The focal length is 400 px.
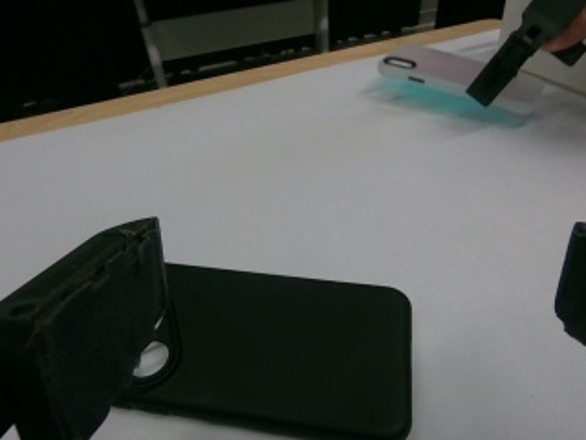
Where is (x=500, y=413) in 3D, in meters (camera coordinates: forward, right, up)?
(0.159, 0.087, -0.081)

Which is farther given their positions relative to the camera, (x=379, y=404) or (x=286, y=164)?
(x=286, y=164)

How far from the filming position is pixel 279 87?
17.03 inches

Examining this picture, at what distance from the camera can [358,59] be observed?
0.486 m

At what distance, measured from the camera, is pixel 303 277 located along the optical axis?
21.3cm

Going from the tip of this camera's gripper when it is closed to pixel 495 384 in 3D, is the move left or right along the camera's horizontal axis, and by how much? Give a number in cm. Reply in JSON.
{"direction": "right", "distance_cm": 7.1}

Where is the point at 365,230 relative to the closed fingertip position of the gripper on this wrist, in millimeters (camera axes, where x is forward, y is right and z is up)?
(139, 28, 1)

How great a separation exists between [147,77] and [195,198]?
5.462 feet

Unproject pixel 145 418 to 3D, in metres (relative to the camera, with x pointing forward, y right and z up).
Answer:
(0.171, -0.061, -0.083)

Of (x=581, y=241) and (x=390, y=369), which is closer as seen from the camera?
(x=581, y=241)

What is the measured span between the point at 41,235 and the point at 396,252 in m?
0.227

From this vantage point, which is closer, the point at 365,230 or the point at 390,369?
the point at 390,369

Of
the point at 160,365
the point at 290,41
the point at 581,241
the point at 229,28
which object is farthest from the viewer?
the point at 290,41

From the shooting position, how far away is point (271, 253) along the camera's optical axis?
0.792 feet

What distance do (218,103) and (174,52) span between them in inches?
55.50

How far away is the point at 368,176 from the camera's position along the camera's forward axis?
296mm

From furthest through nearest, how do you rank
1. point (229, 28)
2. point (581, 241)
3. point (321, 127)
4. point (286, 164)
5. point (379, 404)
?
point (229, 28)
point (321, 127)
point (286, 164)
point (379, 404)
point (581, 241)

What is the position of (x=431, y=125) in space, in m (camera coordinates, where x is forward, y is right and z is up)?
(0.351, 0.125, 0.085)

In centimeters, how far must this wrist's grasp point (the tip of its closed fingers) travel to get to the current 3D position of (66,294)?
7.3

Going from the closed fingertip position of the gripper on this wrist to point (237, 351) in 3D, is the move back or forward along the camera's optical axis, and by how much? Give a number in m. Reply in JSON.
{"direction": "forward", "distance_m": 0.069}

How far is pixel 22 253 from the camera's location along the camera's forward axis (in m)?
0.256

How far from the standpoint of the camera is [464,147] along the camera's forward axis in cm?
31.9

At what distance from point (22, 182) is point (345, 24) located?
2.371m

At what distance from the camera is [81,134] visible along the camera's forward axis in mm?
372

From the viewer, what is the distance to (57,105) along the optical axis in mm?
1765

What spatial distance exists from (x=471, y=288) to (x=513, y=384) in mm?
55

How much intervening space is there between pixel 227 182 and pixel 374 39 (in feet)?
8.143
